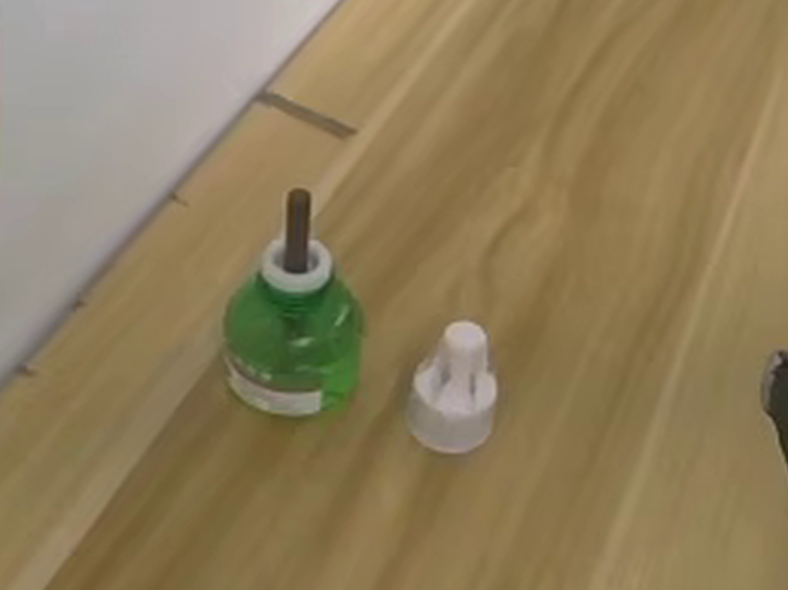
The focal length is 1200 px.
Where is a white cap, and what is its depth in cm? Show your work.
Pixel: (448, 412)
Opposite edges: (453, 323), (453, 451)
Size in the image = 451 - 323 = 128 px
Real size ≈ 4.0 cm
Distance = focal length × real size / size in the image = 1200 × 4.0 / 128 = 37.5 cm
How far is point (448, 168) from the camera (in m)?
0.463
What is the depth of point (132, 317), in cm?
40.6
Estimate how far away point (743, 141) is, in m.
0.477
